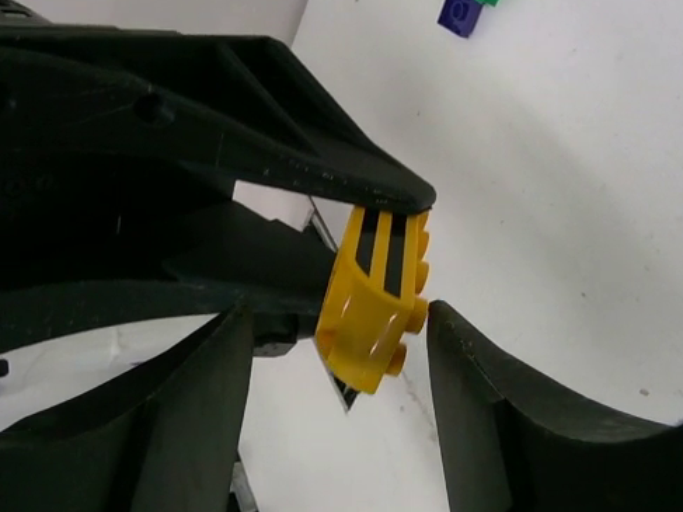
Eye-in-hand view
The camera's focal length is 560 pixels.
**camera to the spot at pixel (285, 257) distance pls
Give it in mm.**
189

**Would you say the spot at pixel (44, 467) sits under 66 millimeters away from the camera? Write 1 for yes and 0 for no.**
1

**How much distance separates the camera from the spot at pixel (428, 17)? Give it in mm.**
470

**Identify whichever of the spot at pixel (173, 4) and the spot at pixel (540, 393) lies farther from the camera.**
spot at pixel (173, 4)

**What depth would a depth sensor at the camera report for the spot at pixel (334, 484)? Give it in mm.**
694

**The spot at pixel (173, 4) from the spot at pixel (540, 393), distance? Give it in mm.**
624

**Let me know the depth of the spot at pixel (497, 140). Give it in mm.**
421

